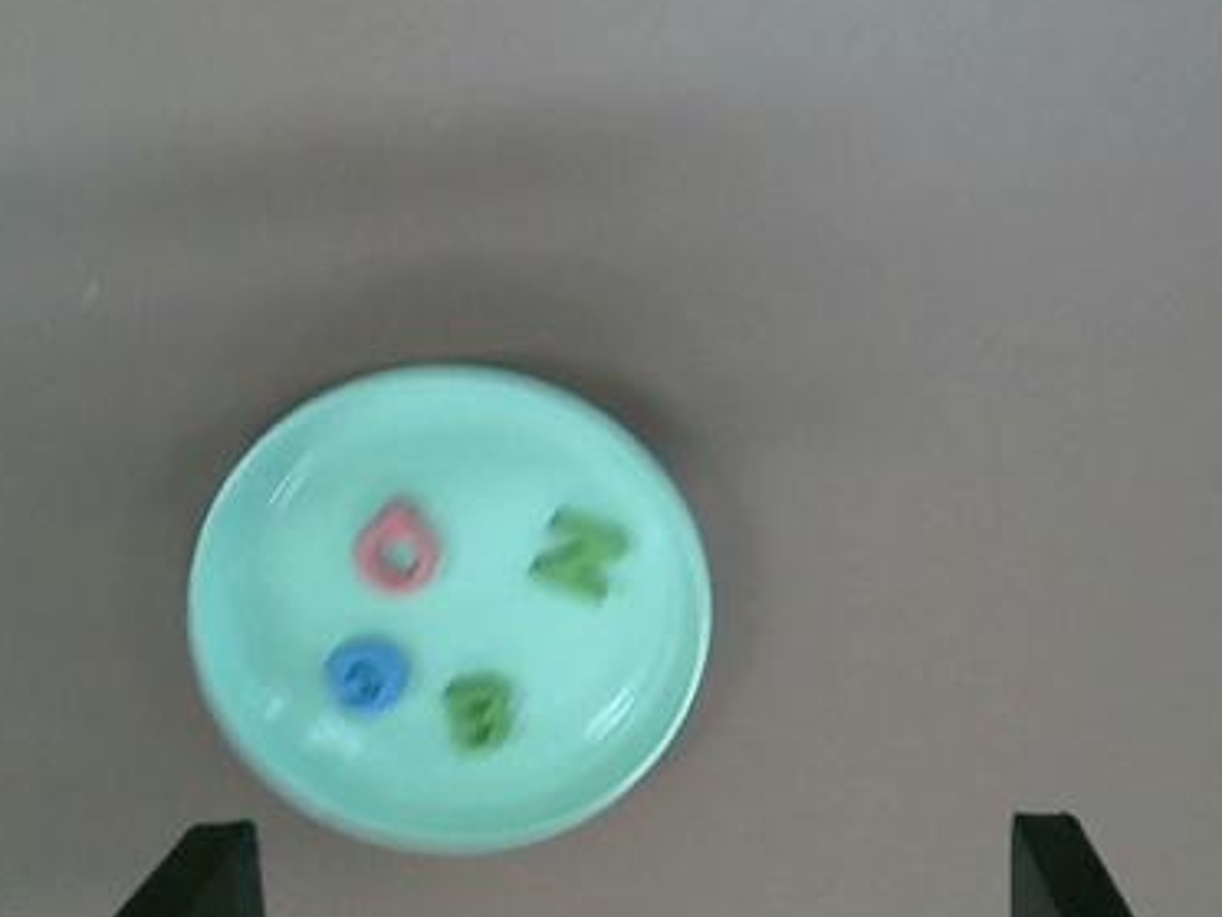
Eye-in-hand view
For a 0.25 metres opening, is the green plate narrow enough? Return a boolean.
True
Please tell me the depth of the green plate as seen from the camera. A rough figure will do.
0.51 metres.
